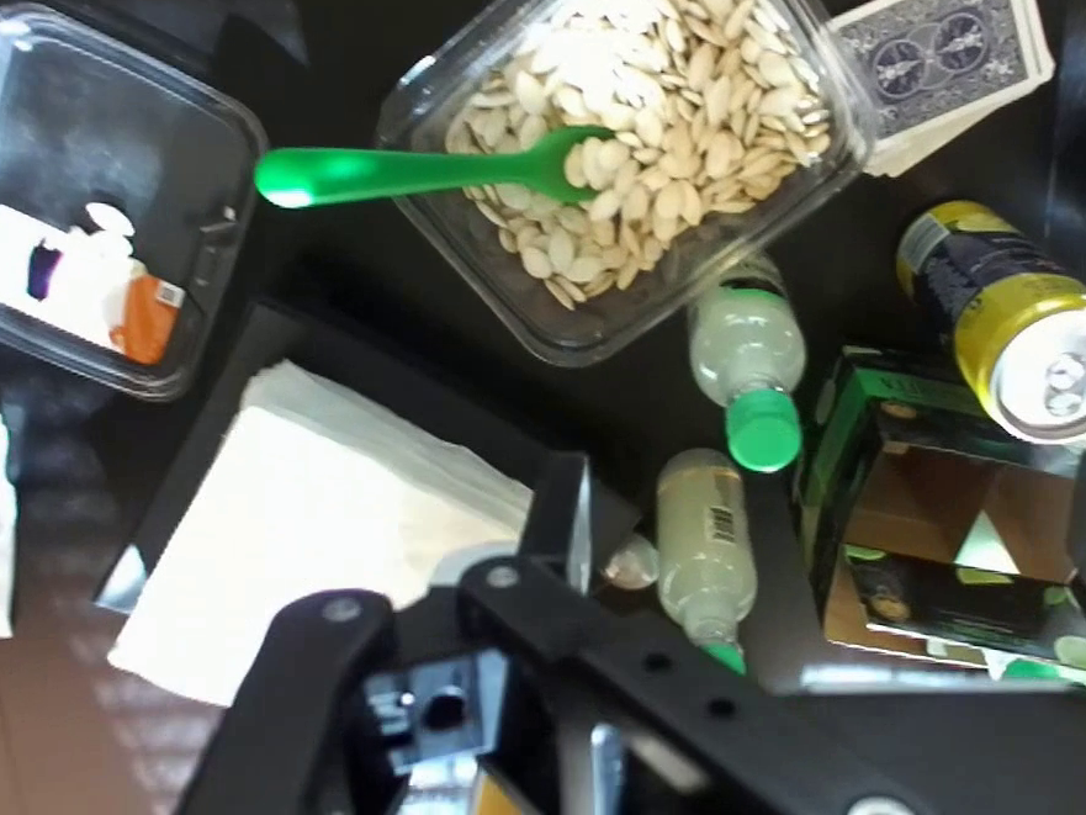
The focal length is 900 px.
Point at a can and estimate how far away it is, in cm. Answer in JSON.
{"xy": [1029, 326], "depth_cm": 32.3}
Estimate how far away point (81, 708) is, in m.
0.59
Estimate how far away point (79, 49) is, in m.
0.41
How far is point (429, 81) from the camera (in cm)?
36.0
